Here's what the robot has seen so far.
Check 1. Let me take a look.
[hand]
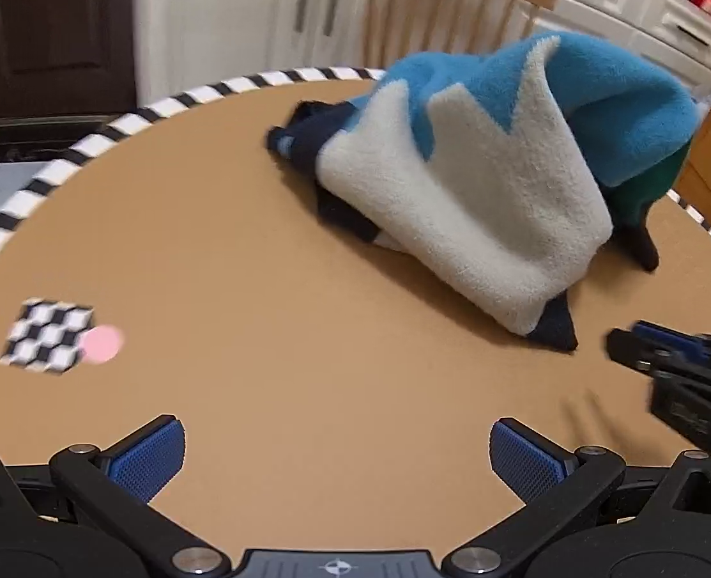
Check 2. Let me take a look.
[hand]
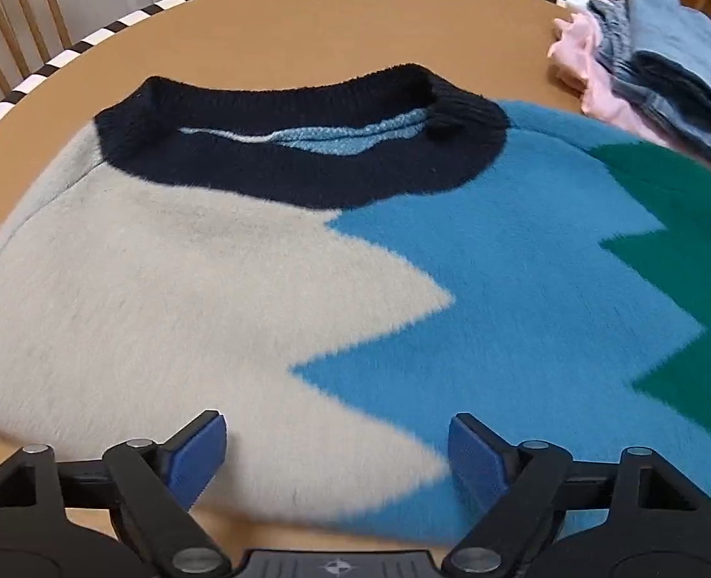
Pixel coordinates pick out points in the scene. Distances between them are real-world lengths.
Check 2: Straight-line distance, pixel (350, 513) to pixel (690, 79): 38 centimeters.
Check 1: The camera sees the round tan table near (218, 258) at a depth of 31 centimeters.
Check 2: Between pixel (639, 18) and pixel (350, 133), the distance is 29 centimeters.
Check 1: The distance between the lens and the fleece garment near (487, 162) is 30 centimeters.
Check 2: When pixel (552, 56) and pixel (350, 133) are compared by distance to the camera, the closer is pixel (350, 133).
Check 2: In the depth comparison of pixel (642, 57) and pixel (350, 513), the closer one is pixel (350, 513).
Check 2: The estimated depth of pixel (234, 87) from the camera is 34 centimeters.
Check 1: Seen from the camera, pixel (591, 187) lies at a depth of 29 centimeters.
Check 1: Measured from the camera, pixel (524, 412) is 28 centimeters away.
